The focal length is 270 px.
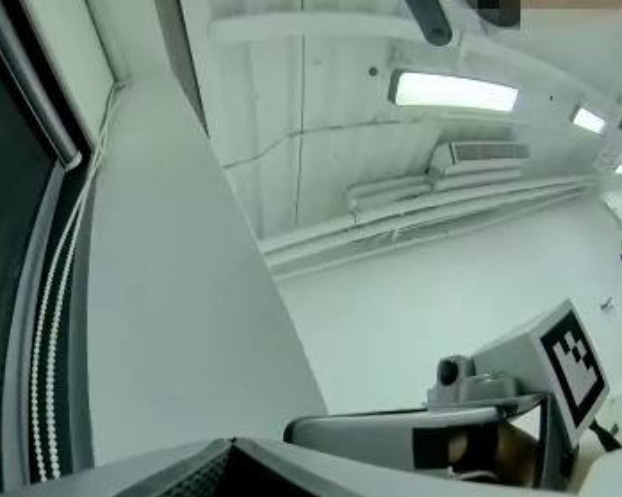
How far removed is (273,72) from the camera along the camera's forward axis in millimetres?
1541

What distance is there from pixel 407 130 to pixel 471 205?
1.08 metres

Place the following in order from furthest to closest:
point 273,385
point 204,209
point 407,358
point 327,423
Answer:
point 407,358 → point 204,209 → point 273,385 → point 327,423

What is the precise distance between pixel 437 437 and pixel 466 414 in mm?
19

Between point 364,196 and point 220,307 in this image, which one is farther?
point 364,196

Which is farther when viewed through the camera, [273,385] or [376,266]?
[376,266]

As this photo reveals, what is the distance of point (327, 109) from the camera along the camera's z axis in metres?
1.88

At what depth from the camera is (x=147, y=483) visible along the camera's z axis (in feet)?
0.15

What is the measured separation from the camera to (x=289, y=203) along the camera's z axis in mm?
2373

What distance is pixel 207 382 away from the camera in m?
0.23

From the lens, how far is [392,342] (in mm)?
2225

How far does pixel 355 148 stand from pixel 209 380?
226.1cm

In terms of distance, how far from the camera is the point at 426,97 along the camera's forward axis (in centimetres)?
164.1

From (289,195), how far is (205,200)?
1.93 meters

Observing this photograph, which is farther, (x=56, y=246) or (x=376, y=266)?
(x=376, y=266)

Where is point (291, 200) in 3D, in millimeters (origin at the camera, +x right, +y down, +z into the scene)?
(-159, -411, 2345)

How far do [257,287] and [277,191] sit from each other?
198.6 centimetres

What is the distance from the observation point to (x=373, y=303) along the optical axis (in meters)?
2.43

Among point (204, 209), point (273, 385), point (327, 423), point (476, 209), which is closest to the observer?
point (327, 423)

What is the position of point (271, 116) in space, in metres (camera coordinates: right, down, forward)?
(-0.221, -0.870, 1.744)

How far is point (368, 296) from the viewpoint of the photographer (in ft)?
8.11

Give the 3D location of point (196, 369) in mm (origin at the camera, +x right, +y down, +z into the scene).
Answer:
(-111, 120, 233)

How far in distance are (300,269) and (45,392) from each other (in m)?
2.29
